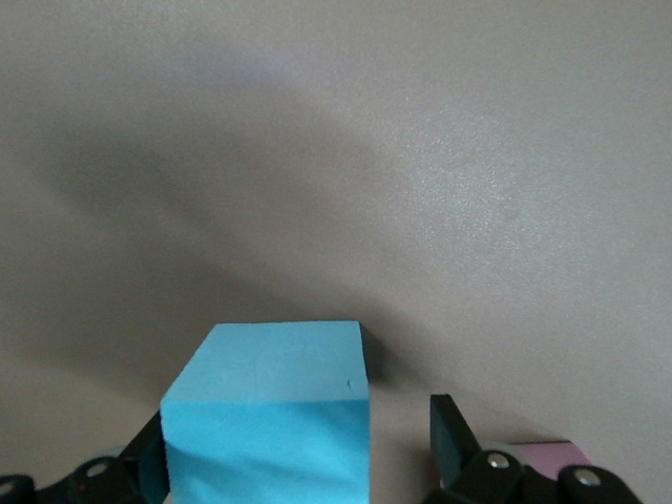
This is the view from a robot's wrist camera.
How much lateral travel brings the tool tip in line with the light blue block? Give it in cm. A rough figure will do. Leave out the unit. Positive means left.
1
